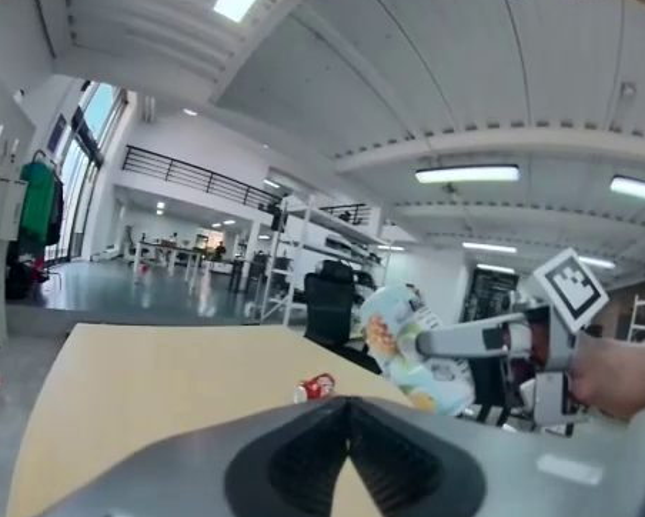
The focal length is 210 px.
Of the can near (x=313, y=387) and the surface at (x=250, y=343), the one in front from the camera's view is the can near (x=313, y=387).
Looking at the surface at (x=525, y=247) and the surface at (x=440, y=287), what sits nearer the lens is the surface at (x=525, y=247).
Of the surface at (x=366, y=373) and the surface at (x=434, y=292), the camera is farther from the surface at (x=434, y=292).
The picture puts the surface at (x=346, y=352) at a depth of 150.9 cm.
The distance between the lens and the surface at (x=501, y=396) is 14.3 cm.
